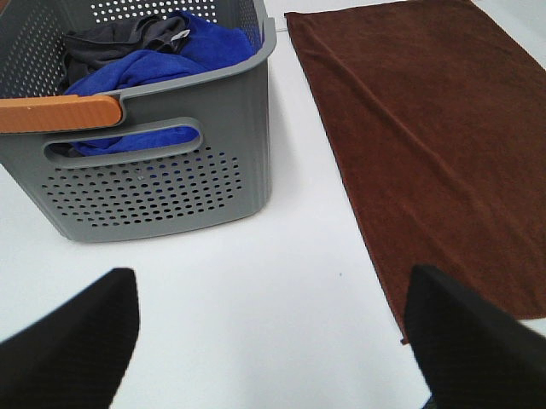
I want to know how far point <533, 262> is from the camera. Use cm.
Roughly 40 cm.
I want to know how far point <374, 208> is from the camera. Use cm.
Roughly 45 cm.
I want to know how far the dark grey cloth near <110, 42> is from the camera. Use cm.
Roughly 55 cm.
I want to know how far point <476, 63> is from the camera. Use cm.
Roughly 61 cm.
